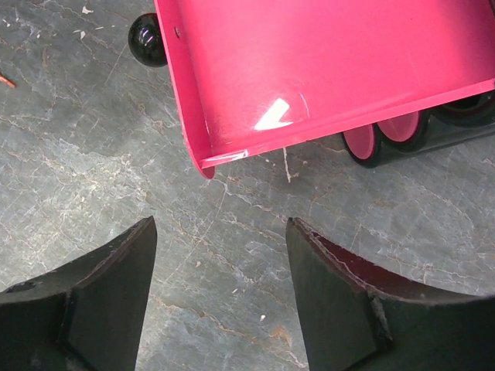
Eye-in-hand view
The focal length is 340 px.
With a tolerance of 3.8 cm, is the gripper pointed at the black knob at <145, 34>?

No

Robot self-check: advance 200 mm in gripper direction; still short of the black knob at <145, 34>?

No

